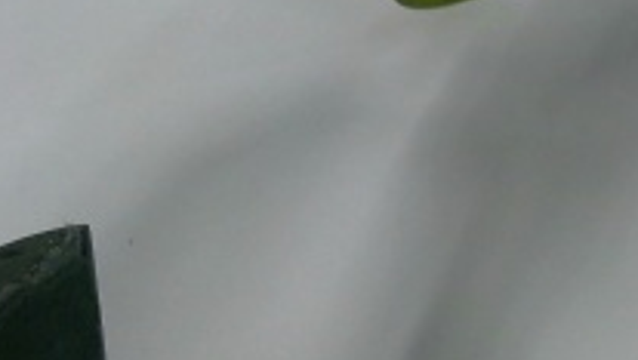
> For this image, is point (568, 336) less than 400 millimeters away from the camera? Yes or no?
yes
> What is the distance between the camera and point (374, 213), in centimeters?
21.3 centimeters
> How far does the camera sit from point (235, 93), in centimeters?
24.1 centimeters
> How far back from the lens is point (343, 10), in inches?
10.3 inches
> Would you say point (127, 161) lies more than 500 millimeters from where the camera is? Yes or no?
no
